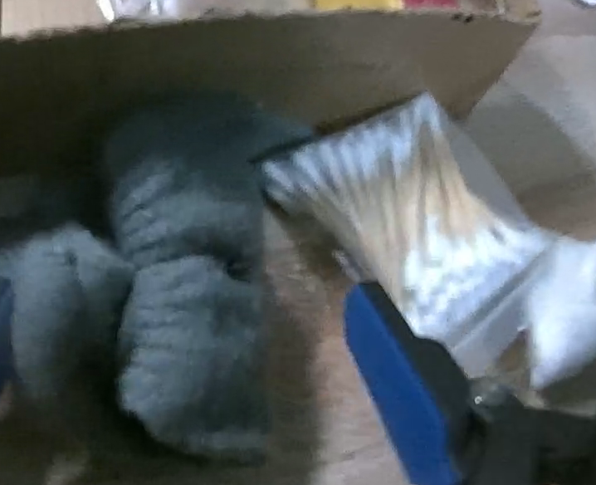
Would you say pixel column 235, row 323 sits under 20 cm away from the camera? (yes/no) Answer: yes
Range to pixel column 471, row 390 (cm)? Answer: 8.6
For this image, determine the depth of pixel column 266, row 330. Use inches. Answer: 5.9
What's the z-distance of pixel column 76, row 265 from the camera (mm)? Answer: 108
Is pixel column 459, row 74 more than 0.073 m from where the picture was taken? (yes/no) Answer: yes
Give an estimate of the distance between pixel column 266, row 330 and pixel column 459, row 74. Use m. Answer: 0.109
